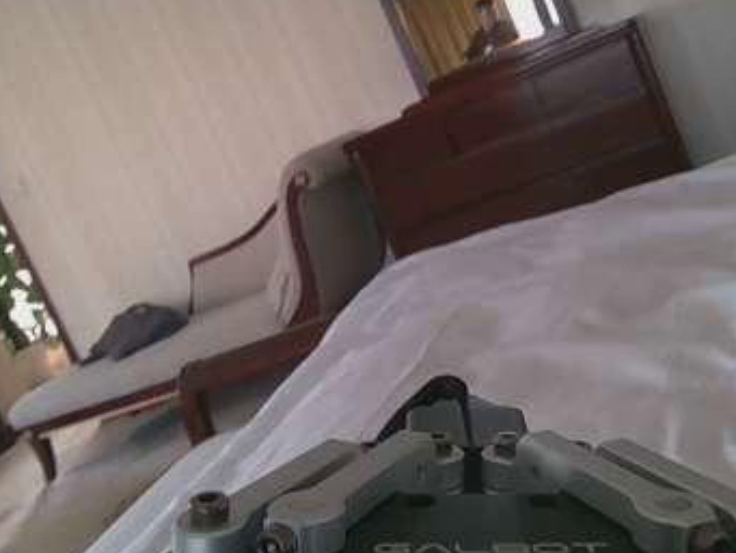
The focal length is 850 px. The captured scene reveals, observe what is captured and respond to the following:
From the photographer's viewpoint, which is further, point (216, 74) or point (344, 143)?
point (216, 74)

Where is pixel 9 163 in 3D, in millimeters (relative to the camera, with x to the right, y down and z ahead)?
(-1789, -572, 4306)

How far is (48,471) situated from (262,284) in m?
1.248

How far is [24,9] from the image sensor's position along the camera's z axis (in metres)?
4.002

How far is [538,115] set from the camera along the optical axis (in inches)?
115.10

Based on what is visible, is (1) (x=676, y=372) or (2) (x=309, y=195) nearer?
(1) (x=676, y=372)

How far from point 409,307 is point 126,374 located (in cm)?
248.3

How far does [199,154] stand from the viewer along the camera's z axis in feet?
12.926

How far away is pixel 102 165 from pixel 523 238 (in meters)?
3.135

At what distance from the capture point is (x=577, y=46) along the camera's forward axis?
280.8cm

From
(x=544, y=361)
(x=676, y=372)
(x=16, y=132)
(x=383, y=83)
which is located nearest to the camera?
(x=676, y=372)

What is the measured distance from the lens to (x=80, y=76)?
4018mm

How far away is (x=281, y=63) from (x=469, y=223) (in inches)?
46.32

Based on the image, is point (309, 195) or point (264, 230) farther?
point (264, 230)

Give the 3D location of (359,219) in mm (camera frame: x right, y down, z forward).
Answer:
(-32, -231, 3377)

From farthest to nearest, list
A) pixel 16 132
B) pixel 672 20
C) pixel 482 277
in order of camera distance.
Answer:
pixel 16 132, pixel 672 20, pixel 482 277

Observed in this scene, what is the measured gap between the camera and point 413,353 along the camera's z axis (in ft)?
3.552

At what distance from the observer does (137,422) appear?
13.809 ft

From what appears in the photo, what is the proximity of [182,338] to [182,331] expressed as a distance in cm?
17.3

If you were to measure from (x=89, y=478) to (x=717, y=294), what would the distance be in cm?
328.2

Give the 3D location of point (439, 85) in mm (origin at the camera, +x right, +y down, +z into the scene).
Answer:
(293, -786, 3427)

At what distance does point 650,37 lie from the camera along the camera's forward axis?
3.125 m

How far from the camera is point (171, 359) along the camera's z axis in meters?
3.445
